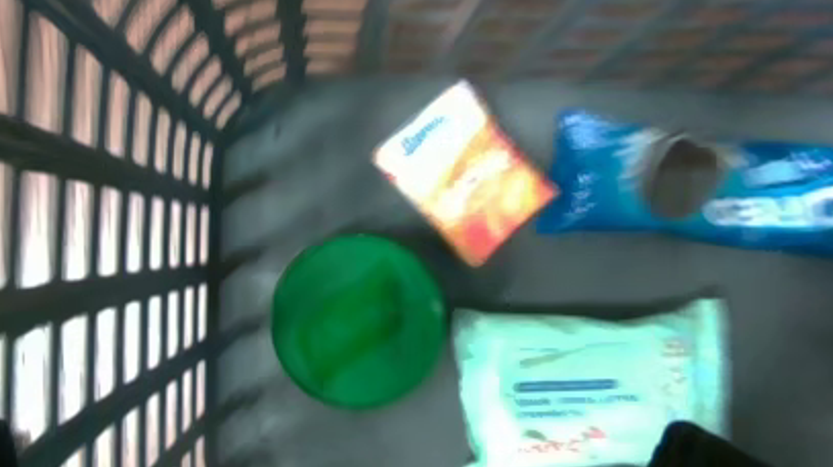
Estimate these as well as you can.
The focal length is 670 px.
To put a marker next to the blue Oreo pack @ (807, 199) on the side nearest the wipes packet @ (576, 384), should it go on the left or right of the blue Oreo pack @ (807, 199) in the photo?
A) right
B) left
B

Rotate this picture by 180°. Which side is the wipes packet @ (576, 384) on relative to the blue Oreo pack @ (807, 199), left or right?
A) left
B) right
B

